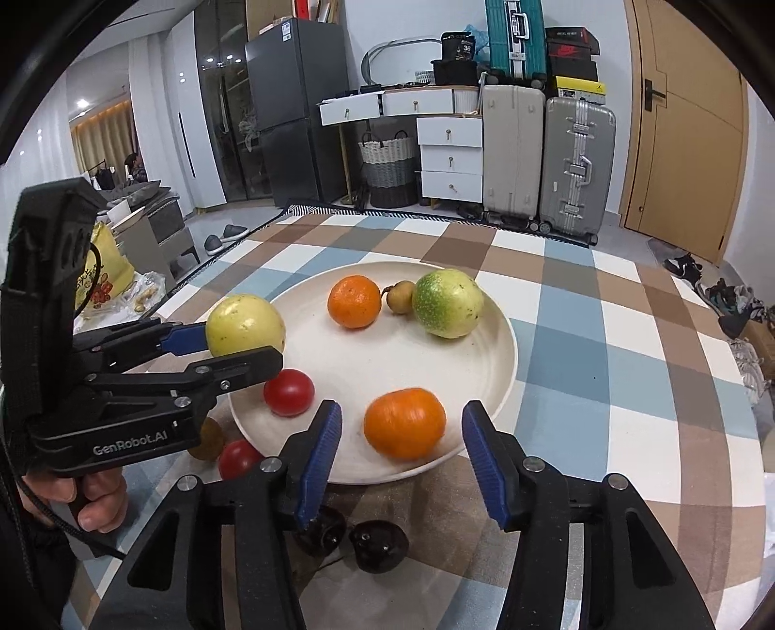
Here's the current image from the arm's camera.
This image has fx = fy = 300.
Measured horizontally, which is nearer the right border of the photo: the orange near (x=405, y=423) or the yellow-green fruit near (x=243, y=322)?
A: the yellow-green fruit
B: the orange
B
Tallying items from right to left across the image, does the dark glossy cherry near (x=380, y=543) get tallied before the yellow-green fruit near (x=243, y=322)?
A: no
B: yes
B
